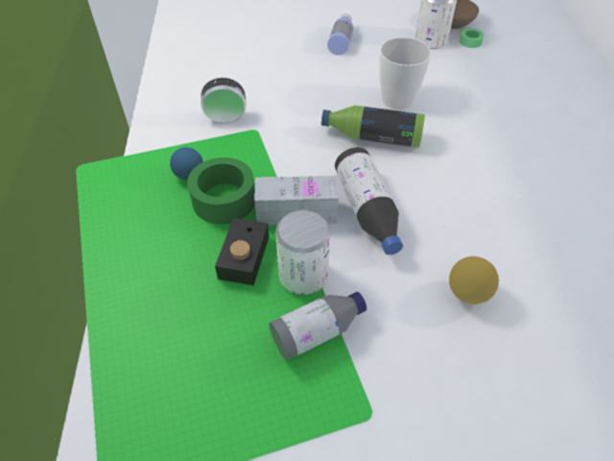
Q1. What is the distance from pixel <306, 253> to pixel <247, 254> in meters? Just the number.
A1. 0.117

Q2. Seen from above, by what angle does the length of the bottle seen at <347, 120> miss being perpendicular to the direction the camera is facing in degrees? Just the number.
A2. 12

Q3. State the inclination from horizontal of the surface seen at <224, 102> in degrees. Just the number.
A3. 90

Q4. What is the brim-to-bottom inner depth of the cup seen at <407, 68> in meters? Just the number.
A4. 0.107

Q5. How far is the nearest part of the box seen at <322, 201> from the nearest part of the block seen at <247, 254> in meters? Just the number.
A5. 0.019

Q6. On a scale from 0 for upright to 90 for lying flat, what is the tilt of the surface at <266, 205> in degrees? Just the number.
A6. 2

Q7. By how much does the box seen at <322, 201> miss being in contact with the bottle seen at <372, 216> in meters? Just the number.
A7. 0.015

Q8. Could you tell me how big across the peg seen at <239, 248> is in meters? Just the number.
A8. 0.028

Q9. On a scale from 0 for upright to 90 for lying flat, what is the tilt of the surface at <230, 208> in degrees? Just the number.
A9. 0

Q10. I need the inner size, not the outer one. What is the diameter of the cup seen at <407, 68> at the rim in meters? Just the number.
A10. 0.091

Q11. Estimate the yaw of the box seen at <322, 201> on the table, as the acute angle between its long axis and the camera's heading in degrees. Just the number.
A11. 88

